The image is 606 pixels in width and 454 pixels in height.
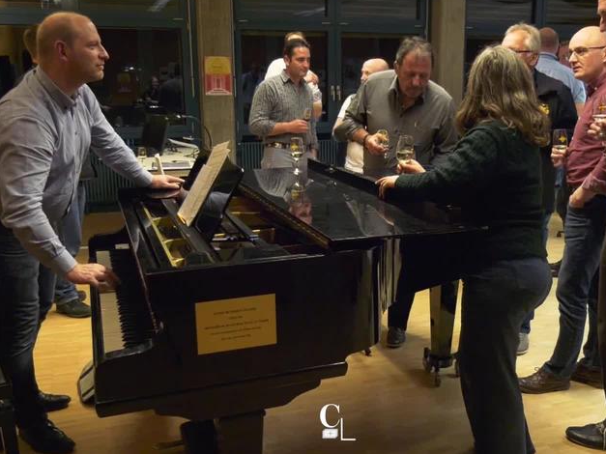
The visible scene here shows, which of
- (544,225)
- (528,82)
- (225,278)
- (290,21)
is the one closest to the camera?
(225,278)

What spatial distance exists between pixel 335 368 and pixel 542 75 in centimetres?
228

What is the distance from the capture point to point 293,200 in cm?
238

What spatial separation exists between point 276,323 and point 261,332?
47 millimetres

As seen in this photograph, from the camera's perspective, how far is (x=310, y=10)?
7035 millimetres

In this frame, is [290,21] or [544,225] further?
[290,21]

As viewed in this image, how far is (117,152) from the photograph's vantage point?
2772 millimetres

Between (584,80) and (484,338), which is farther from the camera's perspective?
(584,80)

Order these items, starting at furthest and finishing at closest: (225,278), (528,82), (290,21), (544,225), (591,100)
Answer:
1. (290,21)
2. (544,225)
3. (591,100)
4. (528,82)
5. (225,278)

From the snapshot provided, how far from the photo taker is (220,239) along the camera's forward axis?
7.08 ft

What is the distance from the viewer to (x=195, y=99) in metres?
6.86

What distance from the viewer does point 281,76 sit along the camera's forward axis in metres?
4.39

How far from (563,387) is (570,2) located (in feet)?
20.9

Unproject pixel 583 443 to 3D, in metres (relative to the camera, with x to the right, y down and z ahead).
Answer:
(1.13, 0.88, 2.58)

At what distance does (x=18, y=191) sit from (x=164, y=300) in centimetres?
74

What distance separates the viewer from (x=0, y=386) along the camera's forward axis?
6.98 feet

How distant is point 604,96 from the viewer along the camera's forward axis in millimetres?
2834

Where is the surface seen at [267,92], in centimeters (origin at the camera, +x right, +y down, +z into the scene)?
(-23, -89, 434)

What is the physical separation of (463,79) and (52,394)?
574 centimetres

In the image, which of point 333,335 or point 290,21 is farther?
point 290,21

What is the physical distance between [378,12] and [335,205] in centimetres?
554

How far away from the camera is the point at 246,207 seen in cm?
262

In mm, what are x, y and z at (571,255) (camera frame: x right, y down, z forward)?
(1228, 131, 2923)
